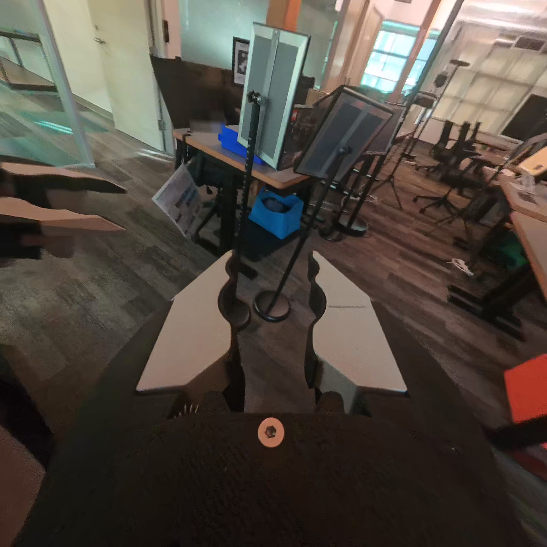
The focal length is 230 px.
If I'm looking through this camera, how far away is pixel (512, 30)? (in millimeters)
around 4350 mm
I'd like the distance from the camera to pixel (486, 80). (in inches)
around 190.7 in
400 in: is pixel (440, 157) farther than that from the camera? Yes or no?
no
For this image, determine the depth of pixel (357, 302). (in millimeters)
around 93 mm
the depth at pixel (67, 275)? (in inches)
around 53.5 in
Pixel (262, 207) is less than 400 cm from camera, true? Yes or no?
yes
